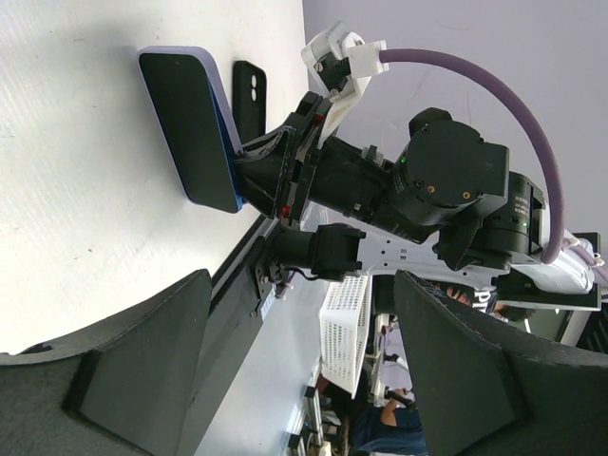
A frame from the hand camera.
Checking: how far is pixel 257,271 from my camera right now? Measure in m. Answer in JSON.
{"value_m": 0.550}
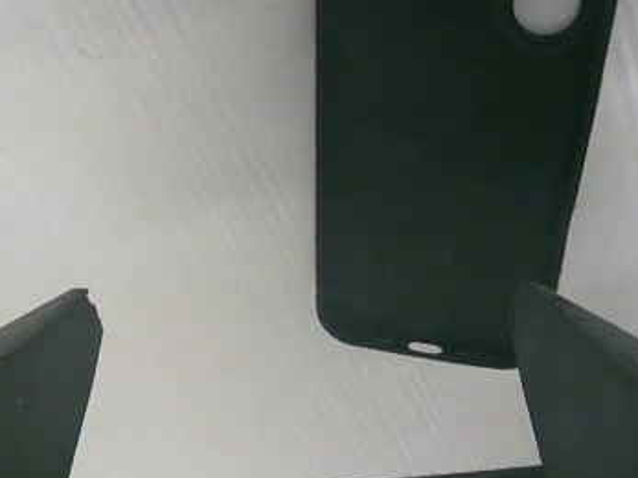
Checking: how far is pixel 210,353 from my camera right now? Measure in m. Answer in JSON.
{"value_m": 0.281}
